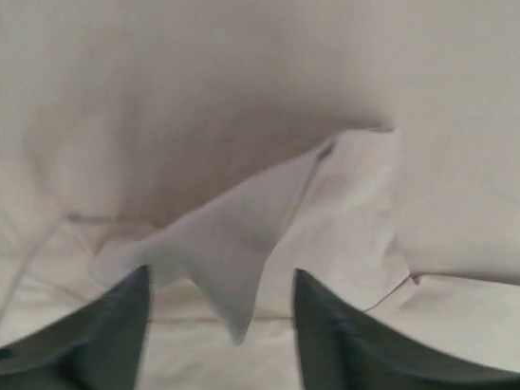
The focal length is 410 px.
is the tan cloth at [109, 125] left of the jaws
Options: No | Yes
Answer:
Yes
